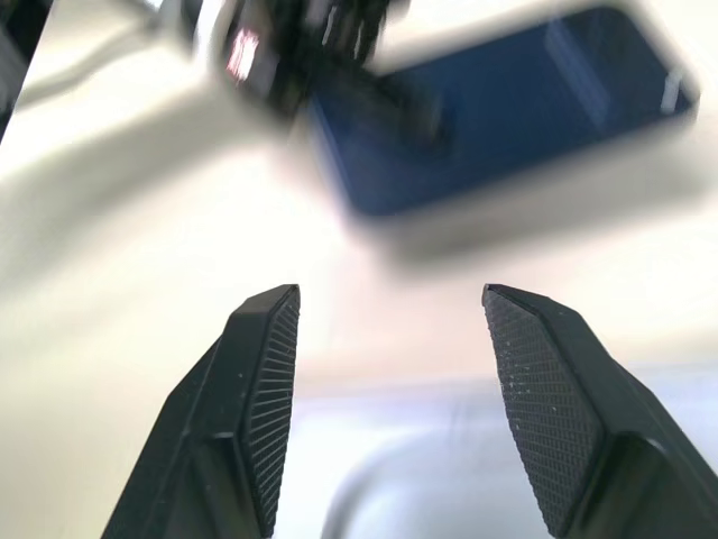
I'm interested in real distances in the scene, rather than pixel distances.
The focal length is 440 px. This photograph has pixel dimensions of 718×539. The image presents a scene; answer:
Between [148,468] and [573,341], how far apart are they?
0.065 m

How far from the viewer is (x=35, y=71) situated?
0.347 m

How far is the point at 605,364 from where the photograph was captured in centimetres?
6.6

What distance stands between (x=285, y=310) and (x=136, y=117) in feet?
0.948

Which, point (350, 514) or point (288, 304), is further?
point (350, 514)

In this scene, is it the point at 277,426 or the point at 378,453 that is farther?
the point at 378,453

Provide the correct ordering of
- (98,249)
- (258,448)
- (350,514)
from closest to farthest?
(258,448) → (350,514) → (98,249)

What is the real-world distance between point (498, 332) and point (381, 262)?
109 millimetres

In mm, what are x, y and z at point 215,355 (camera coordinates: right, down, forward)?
(-22, 14, 70)

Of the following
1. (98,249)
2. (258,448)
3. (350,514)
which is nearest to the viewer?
(258,448)

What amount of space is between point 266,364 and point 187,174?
0.225 m

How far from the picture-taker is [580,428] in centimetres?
6.2

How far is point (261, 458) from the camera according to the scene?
6.5cm

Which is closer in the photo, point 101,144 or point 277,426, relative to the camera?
point 277,426

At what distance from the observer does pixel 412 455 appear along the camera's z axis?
15.1cm

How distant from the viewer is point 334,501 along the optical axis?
0.147 meters

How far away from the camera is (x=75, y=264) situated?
9.28 inches

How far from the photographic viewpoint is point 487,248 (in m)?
0.198

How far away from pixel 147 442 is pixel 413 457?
111mm

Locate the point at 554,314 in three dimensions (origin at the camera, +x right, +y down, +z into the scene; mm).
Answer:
(35, 8, 77)

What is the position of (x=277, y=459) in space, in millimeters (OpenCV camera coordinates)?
(-13, 32, 73)

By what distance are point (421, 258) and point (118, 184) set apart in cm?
19.4

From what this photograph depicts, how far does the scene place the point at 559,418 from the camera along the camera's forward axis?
0.067m
